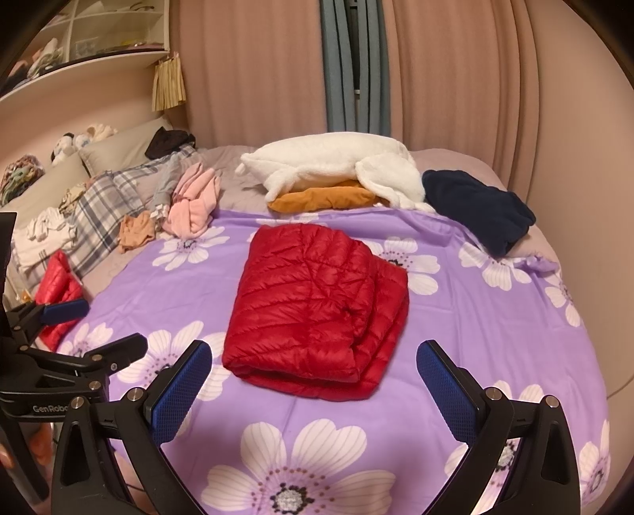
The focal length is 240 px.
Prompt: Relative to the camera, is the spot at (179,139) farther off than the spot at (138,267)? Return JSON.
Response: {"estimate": true}

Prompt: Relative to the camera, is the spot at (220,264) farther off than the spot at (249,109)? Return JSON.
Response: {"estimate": false}

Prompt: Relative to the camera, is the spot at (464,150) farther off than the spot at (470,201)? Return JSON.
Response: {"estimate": true}

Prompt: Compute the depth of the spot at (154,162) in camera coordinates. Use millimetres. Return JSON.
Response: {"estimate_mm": 1061}

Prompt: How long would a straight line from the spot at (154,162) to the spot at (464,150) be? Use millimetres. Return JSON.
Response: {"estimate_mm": 1756}

